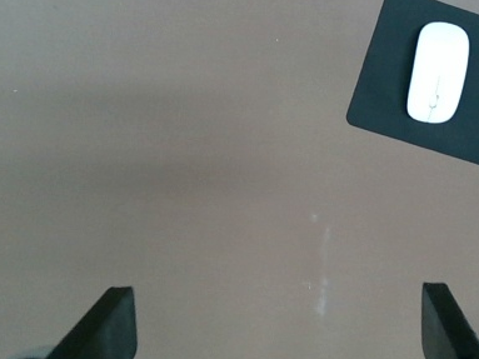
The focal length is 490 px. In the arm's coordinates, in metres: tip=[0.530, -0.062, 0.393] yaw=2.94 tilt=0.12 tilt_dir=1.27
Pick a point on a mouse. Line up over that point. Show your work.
Mouse: at (442, 45)
Spot straight below the gripper: (306, 93)
Gap right in the picture ≈ 0.148 m
Gap up in the picture ≈ 0.054 m
Picture right, in the arm's axes = (cos(yaw), sin(yaw)) = (cos(2.94), sin(2.94)) = (-0.980, 0.200)
Picture up, in the arm's axes = (-sin(yaw), cos(yaw)) = (-0.200, -0.980)
Move = gap right · picture right + gap up · picture up = 0.148 · (-0.980, 0.200) + 0.054 · (-0.200, -0.980) = (-0.156, -0.023) m
Target = tip + move = (0.530, -0.062) + (-0.156, -0.023) = (0.374, -0.085) m
Distance to move = √((-0.156)² + (-0.023)²) = 0.158 m
Lined up already (within 0.02 m)? 0.158 ≥ 0.02, so no
